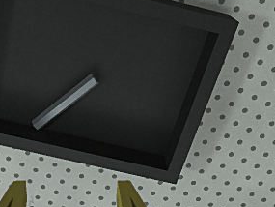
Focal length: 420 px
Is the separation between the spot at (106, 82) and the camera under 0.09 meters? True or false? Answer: False.
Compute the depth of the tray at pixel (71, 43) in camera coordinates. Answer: 0.204 meters.
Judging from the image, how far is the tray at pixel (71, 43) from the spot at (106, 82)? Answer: 0.027 meters.
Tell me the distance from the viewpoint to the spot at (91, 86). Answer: 0.207 meters.
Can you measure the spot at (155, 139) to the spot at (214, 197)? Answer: 0.054 meters.
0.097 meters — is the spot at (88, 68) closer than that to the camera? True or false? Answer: False.
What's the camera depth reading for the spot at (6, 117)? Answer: 0.216 meters.
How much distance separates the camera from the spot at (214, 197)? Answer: 0.250 meters.
